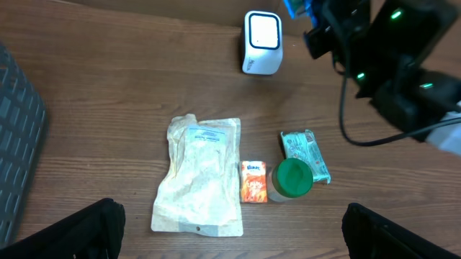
| the pale pouch near column 197, row 201 left-right relation to gripper | left |
| TCP approach offset of the pale pouch near column 197, row 201 | 0.239 m |
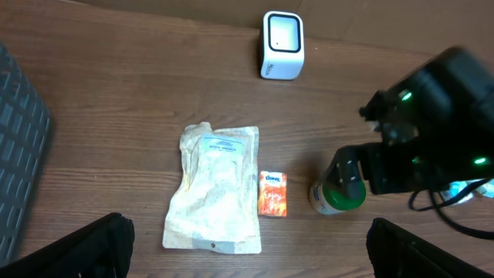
| the pale pouch near column 211, row 222 left-right relation to gripper | left |
| TCP approach offset of the packet near column 272, row 204 | 0.267 m |
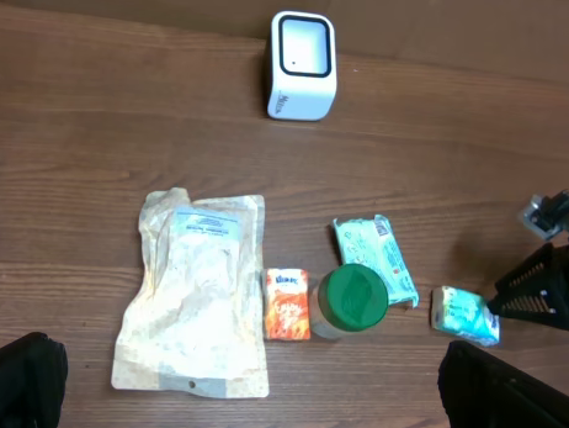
| the pale pouch near column 191, row 338 left-right relation to gripper | left |
| TCP approach offset of the packet near column 287, row 325 | 0.262 m |
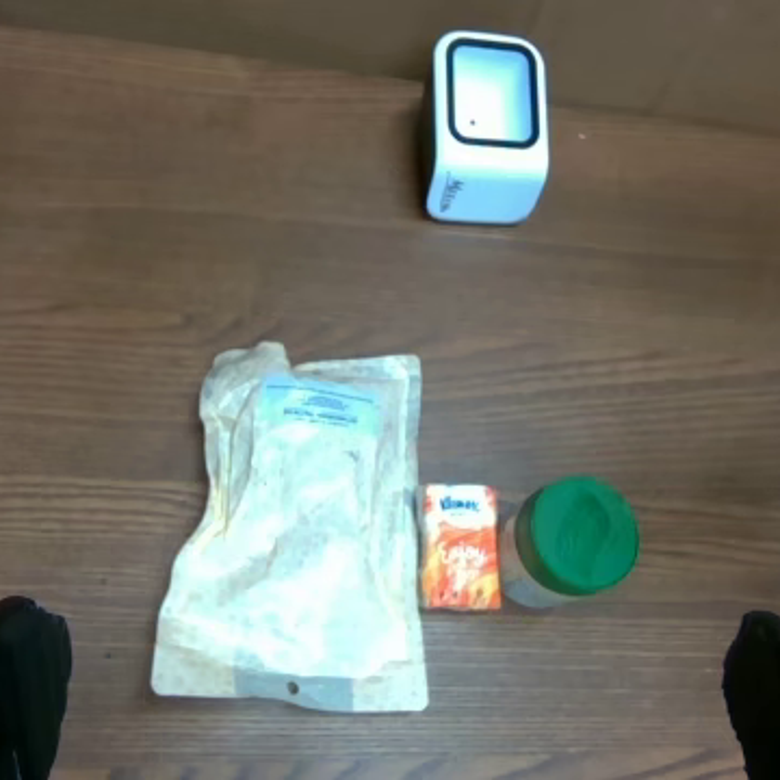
| the bottle near column 568, row 540 left-right relation to gripper | right |
| TCP approach offset of the bottle near column 568, row 540 | 0.245 m |
